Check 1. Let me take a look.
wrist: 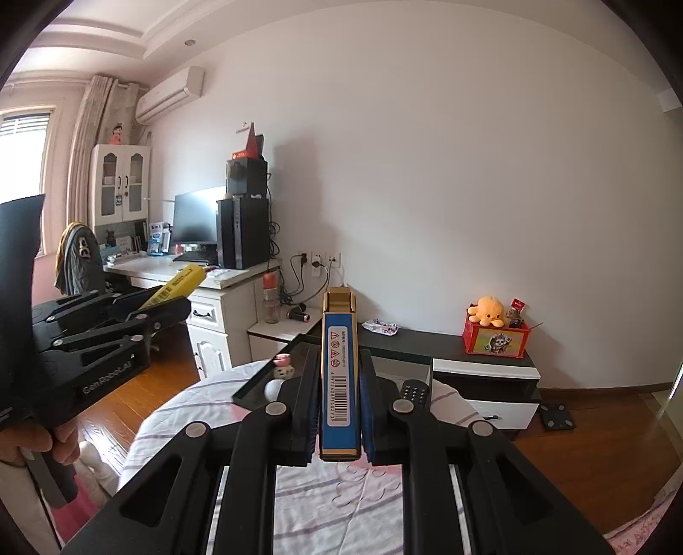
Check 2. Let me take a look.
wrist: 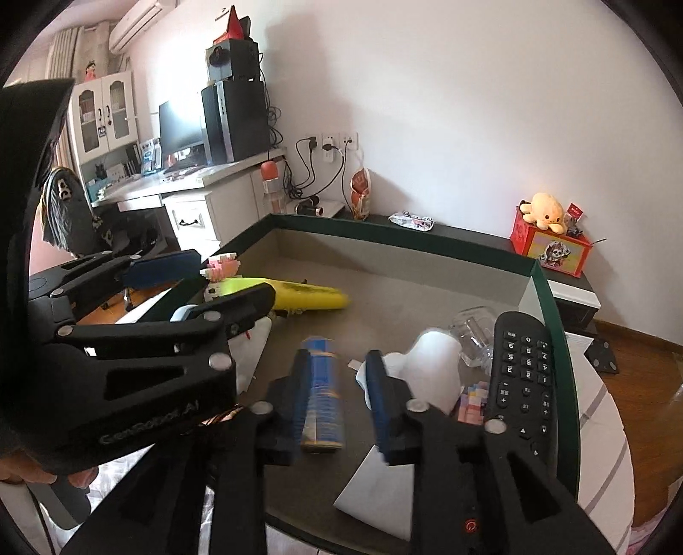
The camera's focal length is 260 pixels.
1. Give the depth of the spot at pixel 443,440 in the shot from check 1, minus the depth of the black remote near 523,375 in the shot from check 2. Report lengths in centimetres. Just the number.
-5.2
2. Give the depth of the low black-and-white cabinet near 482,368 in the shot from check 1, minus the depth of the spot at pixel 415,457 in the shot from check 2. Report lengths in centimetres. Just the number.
96.1
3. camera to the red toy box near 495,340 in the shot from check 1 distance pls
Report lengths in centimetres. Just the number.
108.3
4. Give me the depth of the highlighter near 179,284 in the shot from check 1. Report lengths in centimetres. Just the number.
17.6
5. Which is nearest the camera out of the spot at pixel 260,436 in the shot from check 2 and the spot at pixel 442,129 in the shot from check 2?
spot at pixel 260,436 in the shot from check 2
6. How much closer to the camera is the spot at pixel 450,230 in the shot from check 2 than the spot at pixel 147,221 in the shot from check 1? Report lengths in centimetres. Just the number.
86.3
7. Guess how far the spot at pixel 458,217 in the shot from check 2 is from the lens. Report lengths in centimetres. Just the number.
103.8
